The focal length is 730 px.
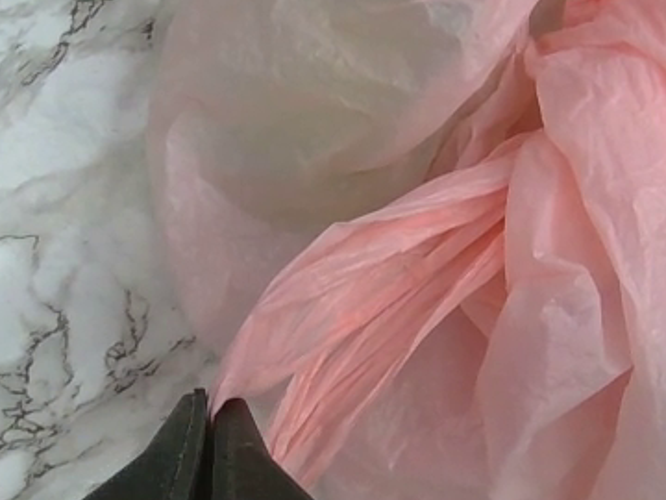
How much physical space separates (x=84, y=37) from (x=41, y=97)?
0.03 m

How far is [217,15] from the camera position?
205 mm

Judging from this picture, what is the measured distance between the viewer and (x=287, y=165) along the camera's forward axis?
0.21 m

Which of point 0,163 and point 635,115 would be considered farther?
point 0,163

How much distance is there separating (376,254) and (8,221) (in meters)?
0.14

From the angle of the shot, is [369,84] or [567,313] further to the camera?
[369,84]

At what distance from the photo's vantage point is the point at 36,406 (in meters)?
0.23

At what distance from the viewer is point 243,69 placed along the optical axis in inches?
7.91

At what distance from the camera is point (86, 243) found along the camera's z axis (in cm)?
24.1

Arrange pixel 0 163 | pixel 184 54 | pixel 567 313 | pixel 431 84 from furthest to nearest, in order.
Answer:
pixel 0 163, pixel 184 54, pixel 431 84, pixel 567 313

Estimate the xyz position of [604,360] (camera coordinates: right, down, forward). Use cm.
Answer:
(5.8, 2.4, 16.3)

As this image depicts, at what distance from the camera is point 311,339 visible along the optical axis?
0.16m

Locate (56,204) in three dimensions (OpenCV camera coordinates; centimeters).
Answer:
(-9.4, -1.6, 23.9)

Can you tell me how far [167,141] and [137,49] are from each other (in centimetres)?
5.7

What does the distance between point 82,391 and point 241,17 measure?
0.13 m

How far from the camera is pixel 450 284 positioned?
17.4 centimetres

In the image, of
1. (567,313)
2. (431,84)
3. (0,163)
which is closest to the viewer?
(567,313)

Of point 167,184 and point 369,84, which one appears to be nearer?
point 369,84

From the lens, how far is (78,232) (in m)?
0.24

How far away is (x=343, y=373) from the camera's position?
16.2 centimetres

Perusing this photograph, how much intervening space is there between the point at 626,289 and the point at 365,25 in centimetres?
8.7

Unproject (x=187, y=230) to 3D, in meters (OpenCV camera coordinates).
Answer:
(-0.046, -0.006, 0.225)
